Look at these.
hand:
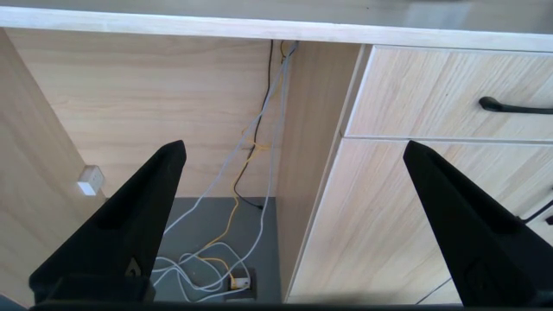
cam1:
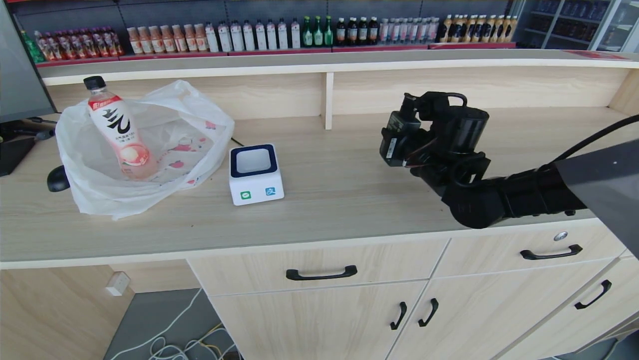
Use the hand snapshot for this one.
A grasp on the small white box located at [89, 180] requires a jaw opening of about 87 mm.
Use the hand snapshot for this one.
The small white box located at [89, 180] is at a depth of 1078 mm.
